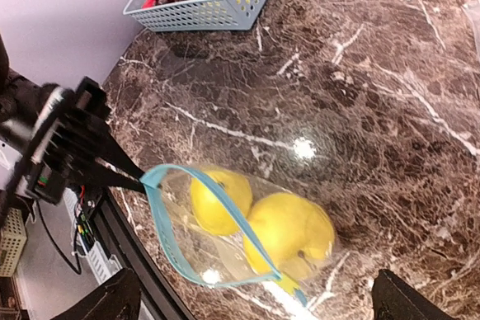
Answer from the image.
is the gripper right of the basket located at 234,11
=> yes
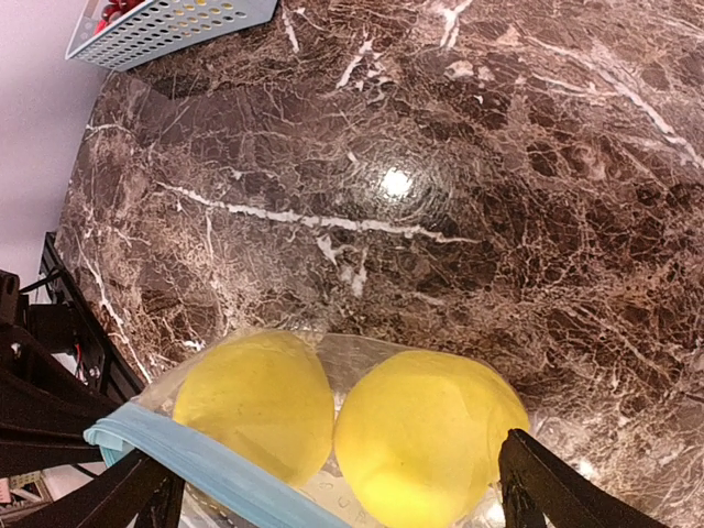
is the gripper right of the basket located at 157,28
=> yes
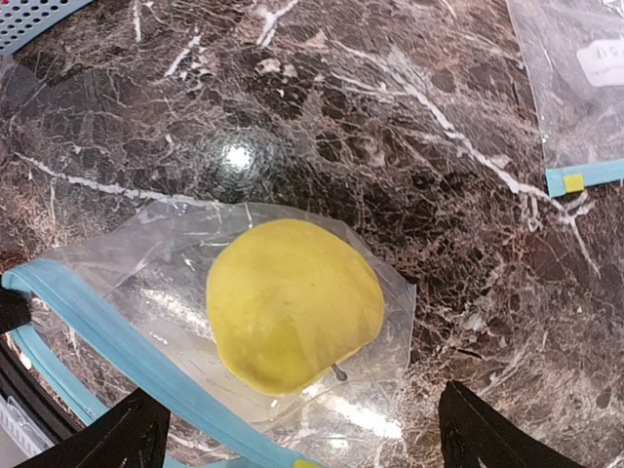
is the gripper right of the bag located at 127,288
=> yes
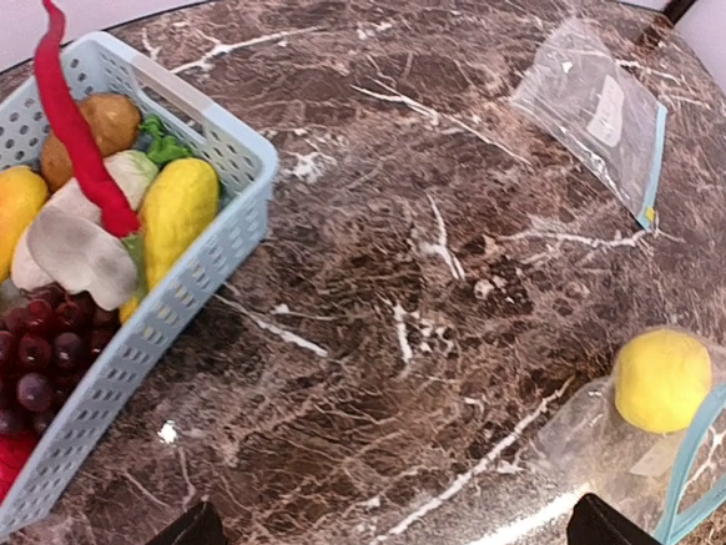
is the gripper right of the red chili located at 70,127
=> yes
